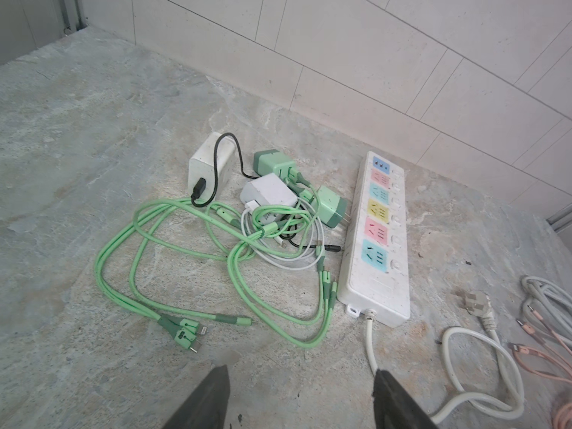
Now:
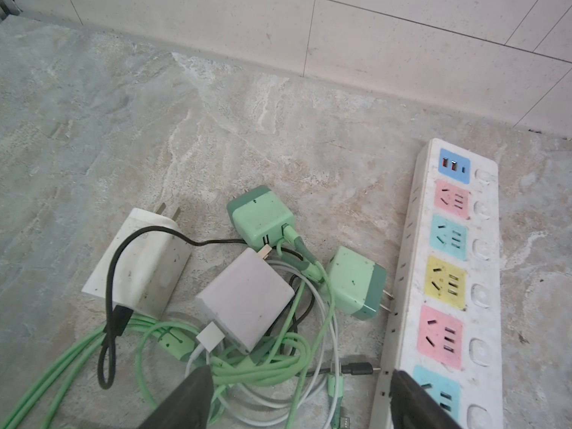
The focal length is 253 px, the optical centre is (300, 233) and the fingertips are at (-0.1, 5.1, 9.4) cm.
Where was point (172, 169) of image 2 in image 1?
[212, 135]
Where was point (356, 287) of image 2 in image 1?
[331, 203]
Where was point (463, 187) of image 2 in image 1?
[386, 175]
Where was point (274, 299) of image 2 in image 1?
[289, 196]
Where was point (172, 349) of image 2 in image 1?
[225, 215]
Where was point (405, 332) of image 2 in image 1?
[358, 225]
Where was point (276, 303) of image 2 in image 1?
[290, 199]
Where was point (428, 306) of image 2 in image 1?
[369, 218]
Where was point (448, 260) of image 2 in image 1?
[379, 202]
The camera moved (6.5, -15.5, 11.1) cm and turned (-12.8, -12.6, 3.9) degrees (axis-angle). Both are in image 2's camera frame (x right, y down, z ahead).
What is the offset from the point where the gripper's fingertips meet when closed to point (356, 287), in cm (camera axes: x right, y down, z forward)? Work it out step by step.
Match in image 1: (331, 203)
Lens distortion: small
Corrected for the turn = (331, 203) rotated by (12.8, 12.6, -3.9) degrees = (389, 135)
Shift in y = 135 - 287 = -152 px
Pixels from centre = 135 - 233 = -98 px
Depth = (focal length · move down - pixels from centre · move ahead) / shift = (253 · (-15.5) - (-98) · 11.1) / (-152) = (-3921.5 - (-1087.8)) / (-152) = -2833.7 / (-152) = 18.6 cm
Right of the camera ≈ 4.1 cm
Down from the camera ≈ 3.8 cm
Offset = (right, down, depth) - fingertips = (4.1, 3.8, 18.6) - (-0.1, 5.1, 9.4) = (4.2, -1.3, 9.2) cm
Would closing now pinch that exact spot? no
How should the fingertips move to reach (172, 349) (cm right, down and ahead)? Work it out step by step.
Match in image 1: (225, 215)
Lens distortion: small
Corrected for the turn = (225, 215) rotated by (12.8, 12.6, -3.9) degrees = (278, 161)
Shift in y = 161 - 349 = -188 px
Pixels from centre = 161 - 233 = -72 px
Depth = (focal length · move down - pixels from centre · move ahead) / shift = (253 · (-15.5) - (-72) · 11.1) / (-188) = (-3921.5 - (-799.2)) / (-188) = -3122.3 / (-188) = 16.6 cm
Right of the camera ≈ -8.4 cm
Down from the camera ≈ 7.1 cm
Offset = (right, down, depth) - fingertips = (-8.4, 7.1, 16.6) - (-0.1, 5.1, 9.4) = (-8.3, 2.0, 7.2) cm
Would closing now pinch that exact spot? no
